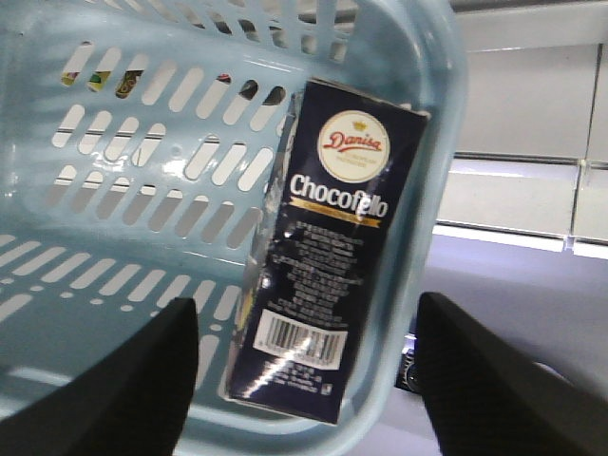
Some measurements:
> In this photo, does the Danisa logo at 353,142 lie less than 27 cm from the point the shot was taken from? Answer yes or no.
Yes.
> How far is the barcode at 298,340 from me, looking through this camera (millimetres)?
154 mm.
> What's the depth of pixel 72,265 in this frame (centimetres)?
28.9 cm.
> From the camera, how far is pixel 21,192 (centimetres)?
32.8 cm.
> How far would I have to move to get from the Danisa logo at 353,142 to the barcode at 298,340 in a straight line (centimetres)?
6.6 cm.
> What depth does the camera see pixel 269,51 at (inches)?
11.6 in.
